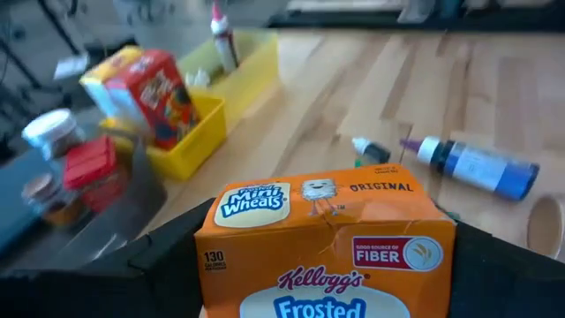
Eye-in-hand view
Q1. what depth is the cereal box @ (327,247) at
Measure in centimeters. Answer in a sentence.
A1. The image puts the cereal box @ (327,247) at a depth of 7.6 centimetres.

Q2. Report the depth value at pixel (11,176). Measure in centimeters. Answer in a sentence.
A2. The z-distance from the camera to pixel (11,176) is 29.8 centimetres.

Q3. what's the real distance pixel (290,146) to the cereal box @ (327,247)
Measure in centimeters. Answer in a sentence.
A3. The distance separating pixel (290,146) and the cereal box @ (327,247) is roughly 29.7 centimetres.

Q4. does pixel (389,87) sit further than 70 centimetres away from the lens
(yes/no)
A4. No.

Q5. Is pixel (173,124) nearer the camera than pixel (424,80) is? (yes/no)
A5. Yes.

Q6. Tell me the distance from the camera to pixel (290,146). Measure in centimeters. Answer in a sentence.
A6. From the viewpoint of this photo, pixel (290,146) is 36.9 centimetres away.

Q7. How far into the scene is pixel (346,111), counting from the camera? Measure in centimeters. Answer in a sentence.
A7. In this image, the depth of pixel (346,111) is roughly 40.0 centimetres.

